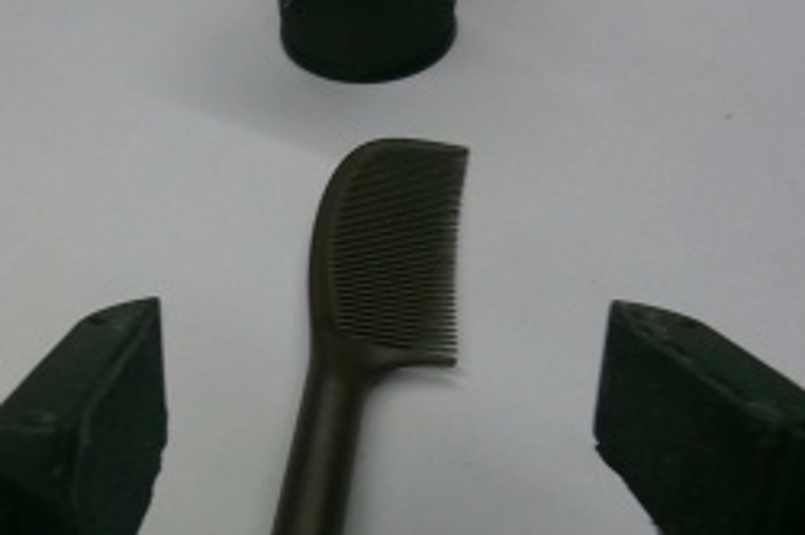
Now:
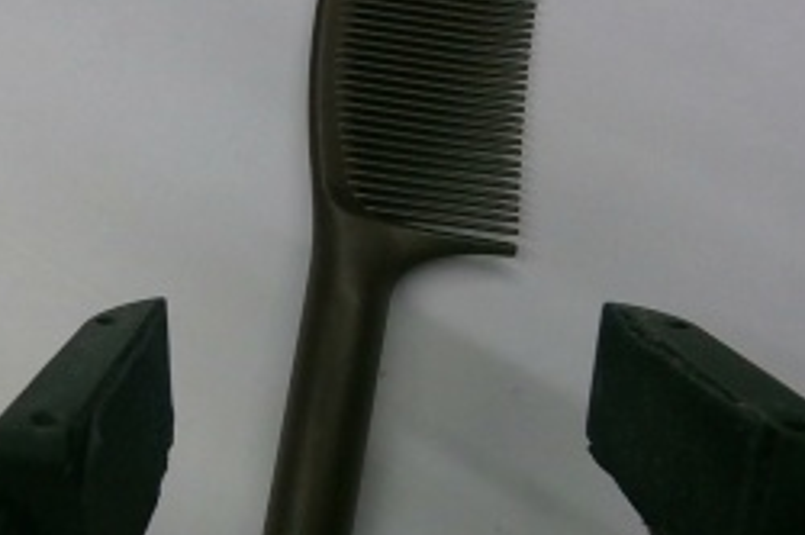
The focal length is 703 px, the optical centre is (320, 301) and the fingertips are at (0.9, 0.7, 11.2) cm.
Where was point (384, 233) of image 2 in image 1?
[363, 348]
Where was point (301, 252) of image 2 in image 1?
[298, 368]
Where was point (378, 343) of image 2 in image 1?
[356, 429]
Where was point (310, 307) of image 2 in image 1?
[306, 400]
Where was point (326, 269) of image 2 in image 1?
[319, 373]
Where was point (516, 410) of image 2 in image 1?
[468, 483]
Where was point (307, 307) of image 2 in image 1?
[303, 402]
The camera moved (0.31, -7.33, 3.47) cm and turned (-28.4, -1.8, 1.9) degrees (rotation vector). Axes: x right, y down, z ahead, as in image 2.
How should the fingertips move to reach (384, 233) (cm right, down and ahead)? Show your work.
Match in image 1: (363, 348)
Lens distortion: small
With the camera's turn undone = (363, 348) rotated by (28.4, 1.8, -1.9) degrees = (386, -23)
Shift in y = -23 - 233 = -256 px
Pixels from centre = -23 - 301 = -324 px
Depth = (focal length * move down - pixels from centre * move ahead) / shift = (703 * (-7.33) - (-324) * 3.47) / (-256) = (-5152.99 - (-1124.28)) / (-256) = -4028.71 / (-256) = 15.7 cm
Right of the camera = (x - centre x) * depth / focal length = (384 - 320) * 15.7 / 703 = 1.4 cm
Down from the camera = (y - centre y) * depth / focal length = (233 - 301) * 15.7 / 703 = -1.5 cm
Offset = (right, down, depth) - fingertips = (1.4, -1.5, 15.7) - (0.9, 0.7, 11.2) = (0.5, -2.2, 4.5) cm
Between the fingers? no
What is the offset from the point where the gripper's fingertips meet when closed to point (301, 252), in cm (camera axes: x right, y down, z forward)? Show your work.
Match in image 1: (298, 368)
Lens distortion: small
With the camera's turn undone = (298, 368) rotated by (28.4, 1.8, -1.9) degrees = (316, 4)
Shift in y = 4 - 252 = -248 px
Pixels from centre = 4 - 301 = -297 px
Depth = (focal length * move down - pixels from centre * move ahead) / shift = (703 * (-7.33) - (-297) * 3.47) / (-248) = (-5152.99 - (-1030.59)) / (-248) = -4122.4 / (-248) = 16.6 cm
Right of the camera = (x - centre x) * depth / focal length = (301 - 320) * 16.6 / 703 = -0.4 cm
Down from the camera = (y - centre y) * depth / focal length = (252 - 301) * 16.6 / 703 = -1.2 cm
Offset = (right, down, depth) - fingertips = (-0.4, -1.2, 16.6) - (0.9, 0.7, 11.2) = (-1.3, -1.9, 5.4) cm
Between the fingers? no
